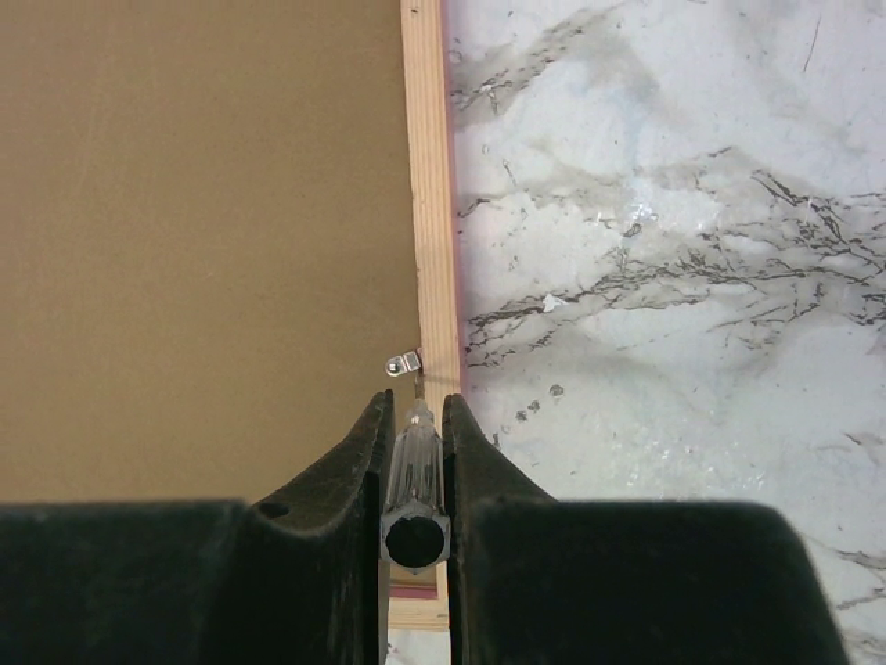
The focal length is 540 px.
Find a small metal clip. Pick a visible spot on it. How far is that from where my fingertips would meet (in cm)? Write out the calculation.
Where the fingertips would meet: pixel (425, 407), depth ≈ 14.9 cm
Small metal clip: pixel (403, 363), depth ≈ 22.6 cm
Ahead = object depth - fingertip depth = 22.6 - 14.9 = 7.7 cm
Right of the fingertips ≈ -1.2 cm
Down from the fingertips ≈ -0.8 cm
Distance = sqrt(ahead^2 + right^2 + down^2) = sqrt(7.7^2 + (-1.2)^2 + (-0.8)^2) = 7.8 cm
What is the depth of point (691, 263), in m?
0.219
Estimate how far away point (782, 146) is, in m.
0.208
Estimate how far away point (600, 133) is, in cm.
21.8
